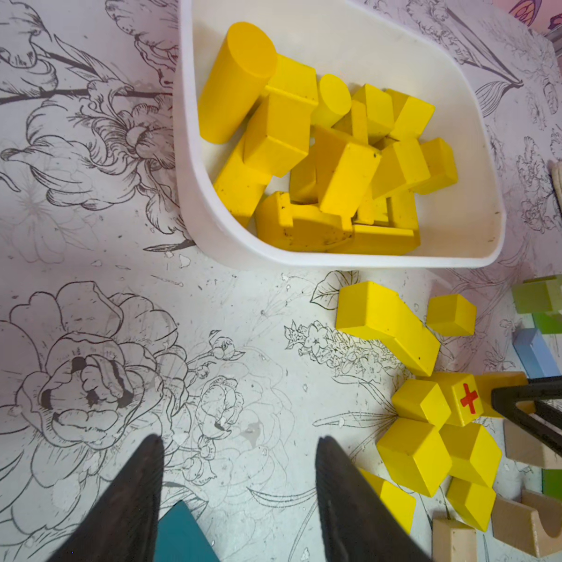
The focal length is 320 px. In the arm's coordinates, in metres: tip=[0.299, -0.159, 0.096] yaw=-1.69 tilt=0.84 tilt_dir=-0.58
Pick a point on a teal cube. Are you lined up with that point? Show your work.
Teal cube: at (181, 535)
Going straight down, the gripper lands at: (171, 415)
Offset right in the picture ≈ 0.007 m
Offset up in the picture ≈ -0.052 m
Picture right, in the arm's axes = (cos(yaw), sin(yaw)) = (cos(-1.69), sin(-1.69)) = (-0.119, -0.993)
Picture up, in the arm's axes = (-sin(yaw), cos(yaw)) = (0.993, -0.119)
Move = offset right × picture right + offset up × picture up = 0.007 × (-0.119, -0.993) + (-0.052) × (0.993, -0.119) = (-0.052, -0.001) m
Target = tip + move = (0.299, -0.159) + (-0.052, -0.001) = (0.247, -0.160) m
Length of the move = √((-0.052)² + (-0.001)²) = 0.052 m
Lined up (within 0.02 m)? 0.052 ≥ 0.02, so no
